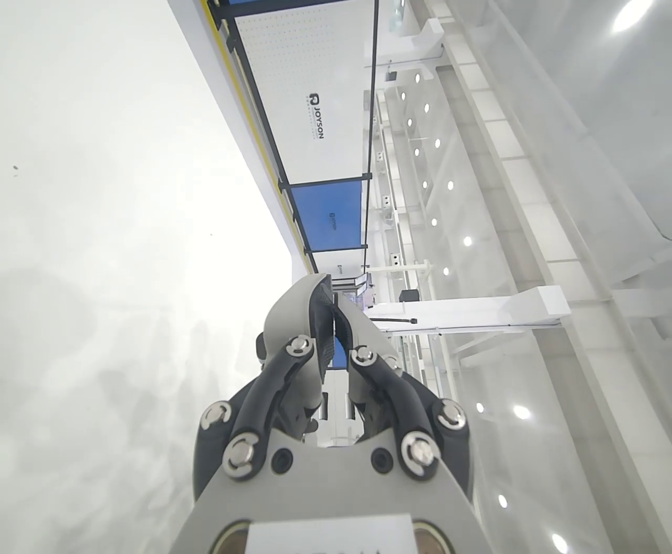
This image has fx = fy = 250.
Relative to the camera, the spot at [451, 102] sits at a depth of 4.54 m.
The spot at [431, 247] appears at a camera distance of 5.41 m.
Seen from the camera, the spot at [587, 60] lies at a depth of 2.31 m.
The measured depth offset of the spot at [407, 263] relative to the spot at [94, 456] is 5.42 m.
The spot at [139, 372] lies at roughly 0.22 m from the camera.
